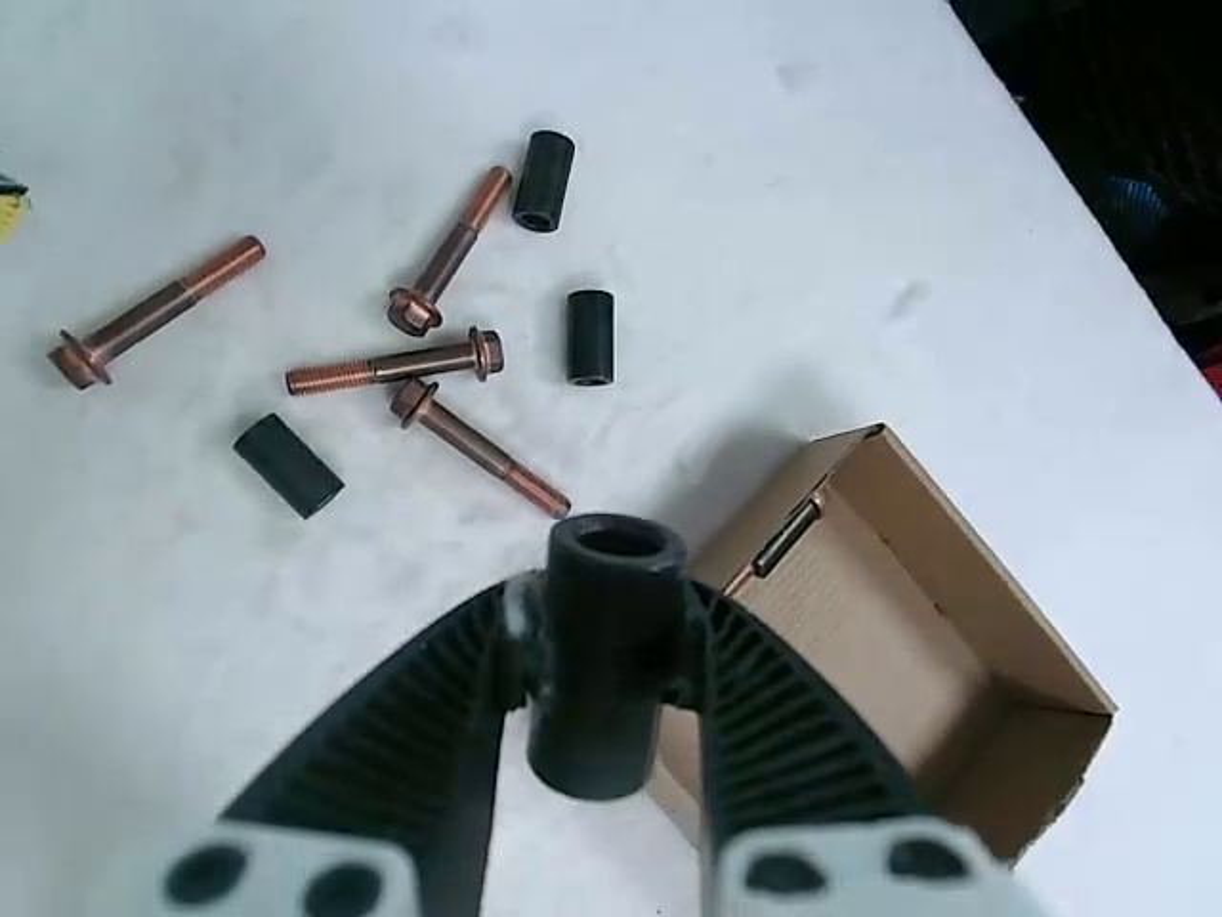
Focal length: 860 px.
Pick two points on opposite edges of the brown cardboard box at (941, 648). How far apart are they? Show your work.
True span ≈ 16.2 cm
Edge pixels: (769, 482), (1079, 782)
Span in pixels = √((1079 − 769)² + (782 − 482)²) = 431 px
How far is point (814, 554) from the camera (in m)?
0.357
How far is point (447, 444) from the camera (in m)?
0.315
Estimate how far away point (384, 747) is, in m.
0.094
